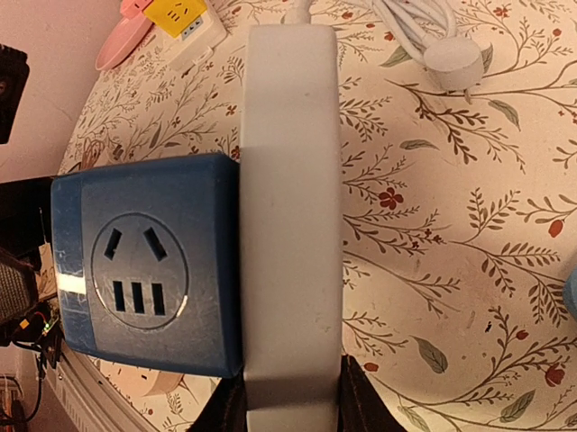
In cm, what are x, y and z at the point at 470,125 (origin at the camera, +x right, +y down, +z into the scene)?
(11.2, -5.5, 16.3)

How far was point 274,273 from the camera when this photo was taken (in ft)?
0.243

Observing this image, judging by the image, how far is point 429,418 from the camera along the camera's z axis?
13.1cm

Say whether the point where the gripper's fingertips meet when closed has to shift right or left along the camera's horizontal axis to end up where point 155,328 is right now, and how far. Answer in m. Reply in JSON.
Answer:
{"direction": "left", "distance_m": 0.035}

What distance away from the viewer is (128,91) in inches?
16.69

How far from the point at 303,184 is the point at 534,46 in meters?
0.216

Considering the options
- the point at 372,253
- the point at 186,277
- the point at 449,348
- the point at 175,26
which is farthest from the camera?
the point at 175,26

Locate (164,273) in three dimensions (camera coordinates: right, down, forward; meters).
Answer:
(-0.030, 0.014, 0.068)

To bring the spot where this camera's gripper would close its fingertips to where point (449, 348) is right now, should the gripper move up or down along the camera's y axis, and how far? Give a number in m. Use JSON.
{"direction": "down", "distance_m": 0.020}

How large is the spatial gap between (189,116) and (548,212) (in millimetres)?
323

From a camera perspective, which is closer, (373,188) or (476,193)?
(476,193)

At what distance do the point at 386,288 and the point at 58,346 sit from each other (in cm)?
46.8

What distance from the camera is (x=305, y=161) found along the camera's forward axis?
75mm

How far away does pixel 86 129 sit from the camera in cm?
49.3

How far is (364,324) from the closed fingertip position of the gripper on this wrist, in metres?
0.085

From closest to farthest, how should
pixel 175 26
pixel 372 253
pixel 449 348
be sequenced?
1. pixel 449 348
2. pixel 372 253
3. pixel 175 26

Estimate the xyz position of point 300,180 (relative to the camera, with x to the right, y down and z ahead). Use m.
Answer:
(0.003, -0.008, 0.074)

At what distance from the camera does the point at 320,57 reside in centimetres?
7.6

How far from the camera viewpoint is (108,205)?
0.069m

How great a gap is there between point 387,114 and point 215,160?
0.160 metres

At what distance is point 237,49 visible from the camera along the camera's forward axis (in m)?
0.299

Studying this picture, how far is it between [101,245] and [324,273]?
5.8 centimetres

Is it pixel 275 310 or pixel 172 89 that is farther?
pixel 172 89

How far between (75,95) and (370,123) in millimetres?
716

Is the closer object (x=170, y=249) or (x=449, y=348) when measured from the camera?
(x=170, y=249)

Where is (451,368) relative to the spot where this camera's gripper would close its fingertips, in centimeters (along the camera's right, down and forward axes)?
(8.5, 3.0, 4.2)

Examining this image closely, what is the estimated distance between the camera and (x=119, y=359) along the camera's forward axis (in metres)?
0.071
